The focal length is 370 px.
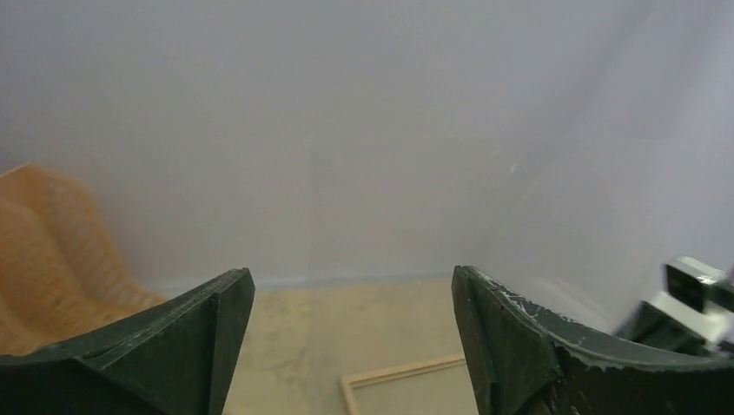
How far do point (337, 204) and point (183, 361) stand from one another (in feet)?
2.31

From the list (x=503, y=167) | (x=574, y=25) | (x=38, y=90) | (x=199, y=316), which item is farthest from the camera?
(x=503, y=167)

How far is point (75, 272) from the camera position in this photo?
0.62 m

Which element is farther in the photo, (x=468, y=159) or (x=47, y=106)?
(x=468, y=159)

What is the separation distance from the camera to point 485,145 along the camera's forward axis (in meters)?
0.85

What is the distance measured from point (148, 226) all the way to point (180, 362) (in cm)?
66.9

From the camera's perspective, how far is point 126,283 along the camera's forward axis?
2.035 feet

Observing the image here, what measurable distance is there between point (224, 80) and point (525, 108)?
62.3cm

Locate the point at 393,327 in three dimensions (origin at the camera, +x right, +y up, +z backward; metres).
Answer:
(0.062, -0.283, -0.875)

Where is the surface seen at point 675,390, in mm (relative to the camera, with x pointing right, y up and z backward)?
(38, -23, -45)

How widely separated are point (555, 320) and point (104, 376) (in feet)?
0.31

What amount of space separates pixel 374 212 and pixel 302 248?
18.0 centimetres

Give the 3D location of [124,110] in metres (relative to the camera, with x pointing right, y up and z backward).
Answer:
(-0.351, 0.140, -0.543)

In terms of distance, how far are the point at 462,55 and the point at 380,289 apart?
58.3 cm

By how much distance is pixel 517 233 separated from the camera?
1035 mm

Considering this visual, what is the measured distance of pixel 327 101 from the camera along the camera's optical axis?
648 mm

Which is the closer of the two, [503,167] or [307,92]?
[307,92]

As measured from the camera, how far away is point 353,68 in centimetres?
63.0

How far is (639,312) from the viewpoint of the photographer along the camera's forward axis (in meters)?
0.37

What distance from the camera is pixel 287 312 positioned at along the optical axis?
0.82 m

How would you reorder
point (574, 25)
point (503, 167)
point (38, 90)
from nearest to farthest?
1. point (38, 90)
2. point (574, 25)
3. point (503, 167)

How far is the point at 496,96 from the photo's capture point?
774 mm
